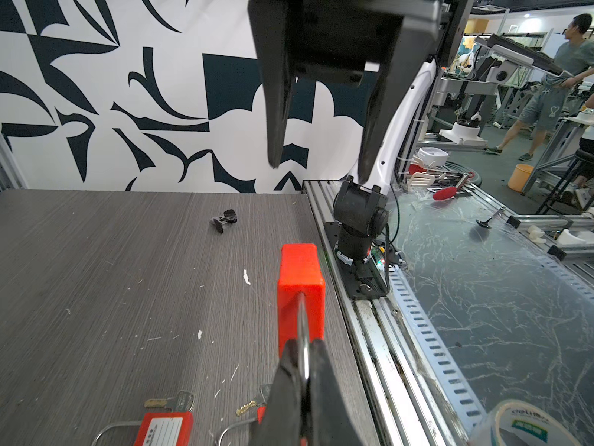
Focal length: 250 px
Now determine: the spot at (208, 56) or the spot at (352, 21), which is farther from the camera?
The spot at (208, 56)

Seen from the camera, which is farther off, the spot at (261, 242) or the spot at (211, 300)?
The spot at (261, 242)

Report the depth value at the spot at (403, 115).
Roughly 37.2 cm

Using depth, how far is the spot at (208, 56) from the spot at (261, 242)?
Roughly 40.7 cm

